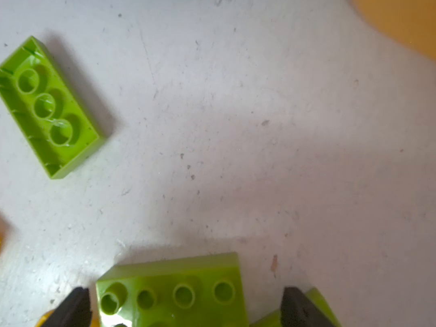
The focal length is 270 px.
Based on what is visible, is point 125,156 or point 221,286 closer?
point 221,286

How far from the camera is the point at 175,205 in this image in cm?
13.5

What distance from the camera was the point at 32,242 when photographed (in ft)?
0.45

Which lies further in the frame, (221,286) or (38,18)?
(38,18)

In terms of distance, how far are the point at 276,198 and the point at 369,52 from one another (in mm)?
76

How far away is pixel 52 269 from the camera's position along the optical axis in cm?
13.6

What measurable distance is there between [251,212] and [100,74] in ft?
0.34

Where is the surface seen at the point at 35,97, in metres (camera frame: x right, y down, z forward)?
(-0.092, -0.031, 0.125)

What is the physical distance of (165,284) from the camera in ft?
0.38

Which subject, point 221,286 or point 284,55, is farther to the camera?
point 284,55

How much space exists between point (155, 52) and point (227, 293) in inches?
4.42

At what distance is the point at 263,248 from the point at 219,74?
0.08 meters

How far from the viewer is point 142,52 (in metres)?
0.14

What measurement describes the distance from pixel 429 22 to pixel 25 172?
0.19 meters

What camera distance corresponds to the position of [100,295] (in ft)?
0.37

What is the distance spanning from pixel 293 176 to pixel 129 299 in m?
0.09

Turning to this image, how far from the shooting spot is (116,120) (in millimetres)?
136

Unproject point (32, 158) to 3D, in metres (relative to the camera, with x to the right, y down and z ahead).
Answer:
(-0.102, -0.002, 0.137)

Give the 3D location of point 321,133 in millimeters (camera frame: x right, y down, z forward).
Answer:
(47, -13, 134)

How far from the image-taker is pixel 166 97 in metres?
0.14

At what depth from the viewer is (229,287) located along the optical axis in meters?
0.12
